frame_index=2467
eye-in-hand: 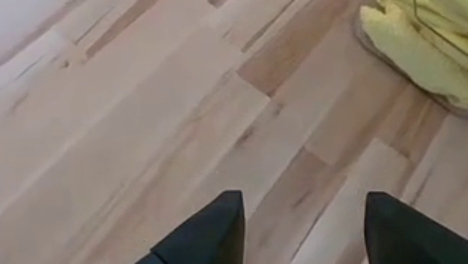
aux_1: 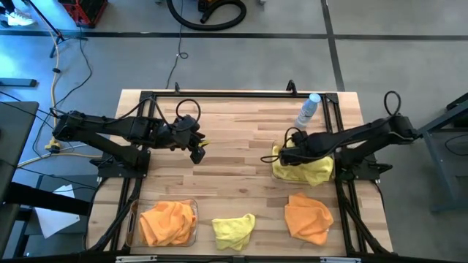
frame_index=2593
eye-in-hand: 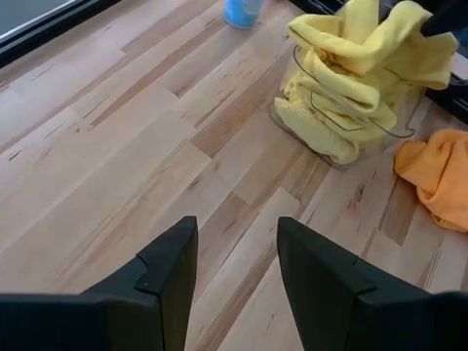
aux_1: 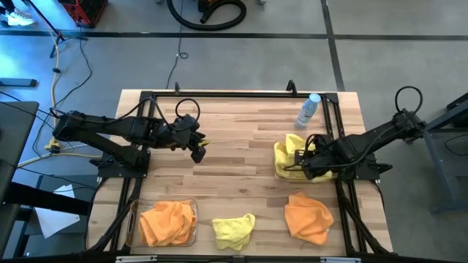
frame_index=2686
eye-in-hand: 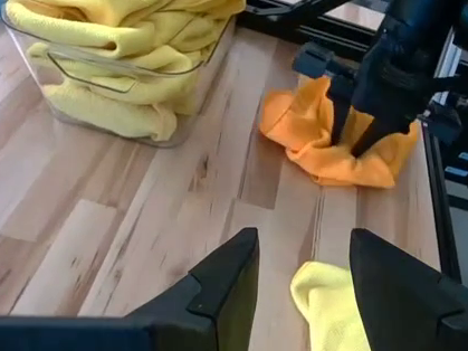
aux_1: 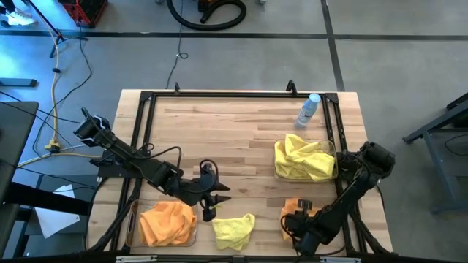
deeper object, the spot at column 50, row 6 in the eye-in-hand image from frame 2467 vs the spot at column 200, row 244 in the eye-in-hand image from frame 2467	spot at column 50, row 6 in the eye-in-hand image from frame 2467
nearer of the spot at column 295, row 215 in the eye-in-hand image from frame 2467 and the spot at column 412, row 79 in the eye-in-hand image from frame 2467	spot at column 295, row 215 in the eye-in-hand image from frame 2467
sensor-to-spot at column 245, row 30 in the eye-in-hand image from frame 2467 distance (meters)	0.43
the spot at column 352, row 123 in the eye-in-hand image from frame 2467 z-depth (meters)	0.41
